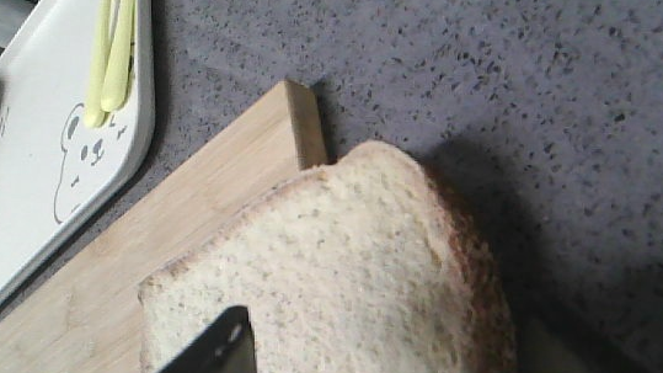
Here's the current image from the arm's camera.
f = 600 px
**Need the left-right offset of the wooden cutting board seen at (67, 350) wrt the fingertips.
(a) 160 millimetres to the right
(b) 160 millimetres to the left**
b

**How far should the end effector advance along its axis to be level with the top bread slice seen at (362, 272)?
(a) 22 millimetres
(b) 47 millimetres
(c) 102 millimetres**
b

**Where along the depth axis is the wooden cutting board, counting from the camera?
(a) 156 millimetres
(b) 81 millimetres
(c) 303 millimetres
(d) 42 millimetres**
c

**how much left or right till im lined up with the top bread slice
Roughly is fine.**
8 millimetres to the left

